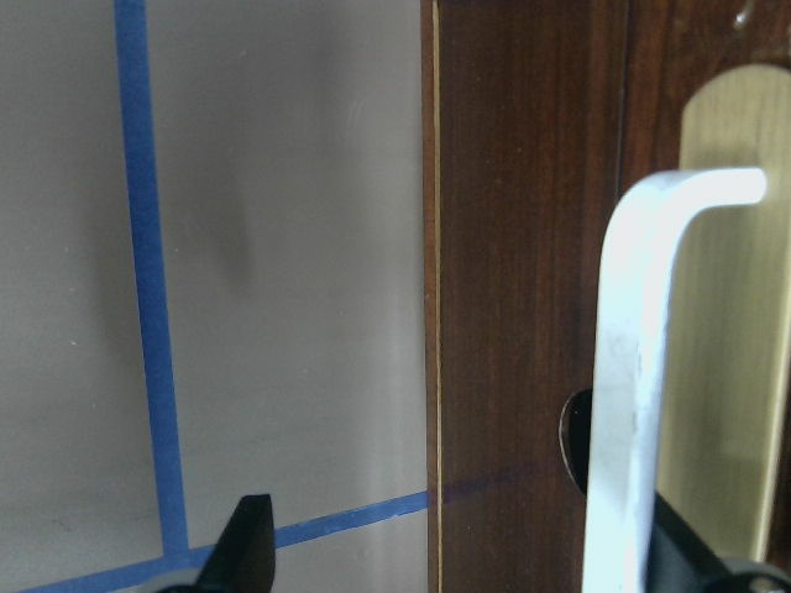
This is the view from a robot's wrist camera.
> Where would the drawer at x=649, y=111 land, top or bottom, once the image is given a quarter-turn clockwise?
bottom
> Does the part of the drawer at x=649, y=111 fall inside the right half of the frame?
yes
